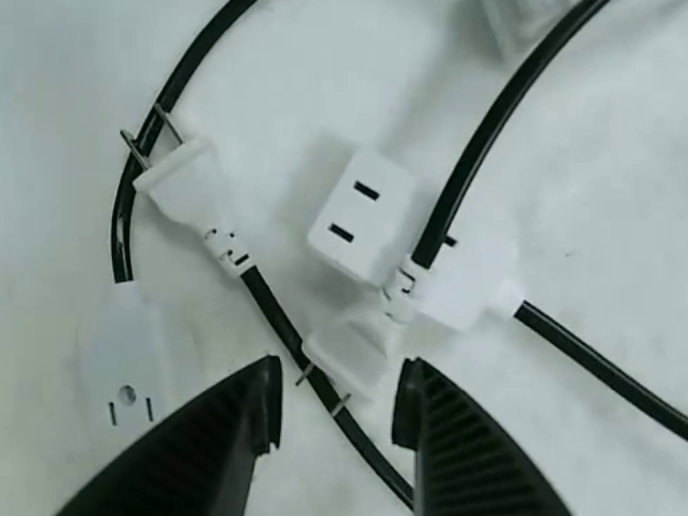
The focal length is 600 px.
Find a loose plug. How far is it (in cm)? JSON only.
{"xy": [347, 359], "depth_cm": 16.3}
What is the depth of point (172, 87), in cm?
17.8
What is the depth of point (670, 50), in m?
0.145
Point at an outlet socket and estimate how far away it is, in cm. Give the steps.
Position in the image: (355, 215)
Edge pixels: (340, 270), (400, 168)
Span in the image = sqrt((400 - 340)^2 + (270 - 168)^2) = 118 px
Real span: about 2.9 cm
Depth = focal length * real span / span in the image = 600 * 2.9 / 118 = 14.7 cm
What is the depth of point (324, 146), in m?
0.171
